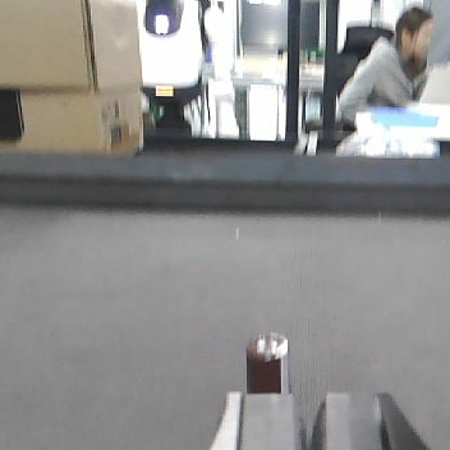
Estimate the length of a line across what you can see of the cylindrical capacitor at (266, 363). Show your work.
True size ≈ 2.7 cm
Opposite edges: (247, 363), (287, 363)
Apparent size = 287 - 247 = 40 px
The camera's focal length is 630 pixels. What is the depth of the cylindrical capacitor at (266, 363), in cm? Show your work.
Distance = focal length · true size / apparent size = 630 · 2.7 / 40 = 42.5 cm
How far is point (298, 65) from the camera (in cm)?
183.9
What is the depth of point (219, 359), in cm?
49.9
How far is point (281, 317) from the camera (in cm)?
57.4
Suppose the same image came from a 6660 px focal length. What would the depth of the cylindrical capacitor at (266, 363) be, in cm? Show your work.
Distance = focal length · true size / apparent size = 6660 · 2.7 / 40 = 449.6 cm
